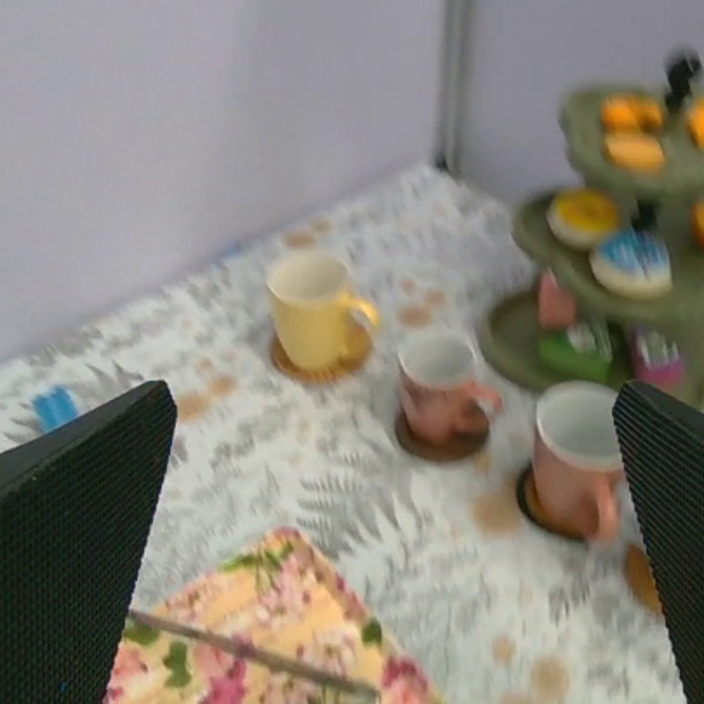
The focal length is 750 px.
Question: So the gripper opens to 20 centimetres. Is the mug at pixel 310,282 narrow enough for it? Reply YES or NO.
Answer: YES

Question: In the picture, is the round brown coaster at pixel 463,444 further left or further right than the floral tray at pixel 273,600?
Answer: right

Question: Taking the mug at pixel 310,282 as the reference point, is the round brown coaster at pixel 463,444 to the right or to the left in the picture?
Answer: right

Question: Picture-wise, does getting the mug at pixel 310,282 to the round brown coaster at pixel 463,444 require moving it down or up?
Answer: down

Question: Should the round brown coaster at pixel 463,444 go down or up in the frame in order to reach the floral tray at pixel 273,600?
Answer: down

